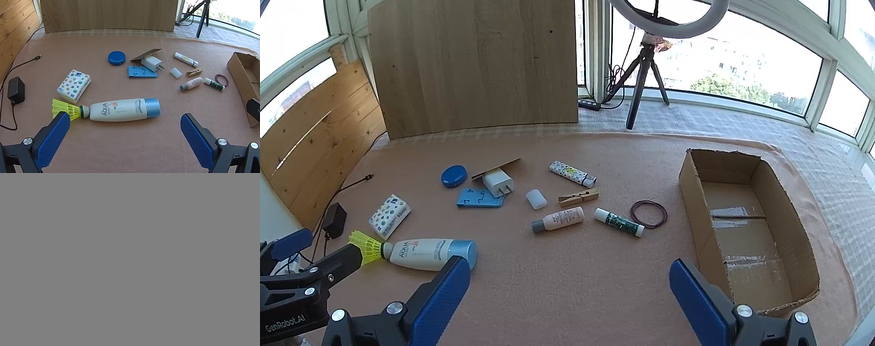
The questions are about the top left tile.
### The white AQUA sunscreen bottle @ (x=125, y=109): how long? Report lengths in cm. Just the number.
15.0

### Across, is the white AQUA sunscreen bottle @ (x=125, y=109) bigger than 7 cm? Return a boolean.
False

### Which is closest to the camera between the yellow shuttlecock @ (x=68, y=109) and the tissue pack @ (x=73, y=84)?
yellow shuttlecock

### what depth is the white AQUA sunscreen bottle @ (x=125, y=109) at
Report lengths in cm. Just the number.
25.4

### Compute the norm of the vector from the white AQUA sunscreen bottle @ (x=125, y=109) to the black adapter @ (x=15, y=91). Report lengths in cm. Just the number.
28.1

